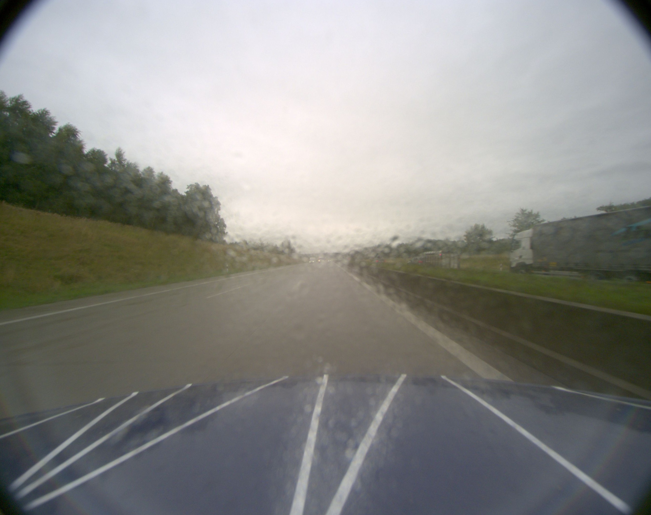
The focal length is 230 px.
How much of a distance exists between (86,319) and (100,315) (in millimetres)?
456

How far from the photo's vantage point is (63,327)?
6.44 meters

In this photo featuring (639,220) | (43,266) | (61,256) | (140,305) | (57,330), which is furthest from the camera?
(61,256)

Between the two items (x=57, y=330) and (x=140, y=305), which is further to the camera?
(x=140, y=305)

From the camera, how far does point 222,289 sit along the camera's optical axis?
44.0 feet

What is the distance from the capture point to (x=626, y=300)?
3.76m

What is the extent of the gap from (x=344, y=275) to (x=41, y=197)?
3748cm

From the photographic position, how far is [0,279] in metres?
11.3

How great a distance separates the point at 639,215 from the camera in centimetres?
1105

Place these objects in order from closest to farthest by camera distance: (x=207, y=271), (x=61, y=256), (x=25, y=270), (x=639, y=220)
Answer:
(x=639, y=220), (x=25, y=270), (x=61, y=256), (x=207, y=271)

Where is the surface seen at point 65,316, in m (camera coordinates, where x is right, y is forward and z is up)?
(-8.89, 7.78, -1.90)

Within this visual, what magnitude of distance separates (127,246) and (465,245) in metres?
72.5

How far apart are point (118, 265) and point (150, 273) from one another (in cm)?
211

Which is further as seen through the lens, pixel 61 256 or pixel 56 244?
pixel 56 244

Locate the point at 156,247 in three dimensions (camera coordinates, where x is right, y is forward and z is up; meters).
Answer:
(-19.80, 26.52, 1.40)

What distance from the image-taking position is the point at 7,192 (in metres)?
25.5

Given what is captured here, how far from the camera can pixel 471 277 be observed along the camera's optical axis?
7983 mm

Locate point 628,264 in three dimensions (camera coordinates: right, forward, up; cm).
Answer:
(1511, 1144, -21)

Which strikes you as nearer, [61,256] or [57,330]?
[57,330]

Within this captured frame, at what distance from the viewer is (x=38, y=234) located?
17391 mm

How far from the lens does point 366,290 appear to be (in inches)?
434

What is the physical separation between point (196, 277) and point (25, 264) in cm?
957

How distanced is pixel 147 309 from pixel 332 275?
14.5m
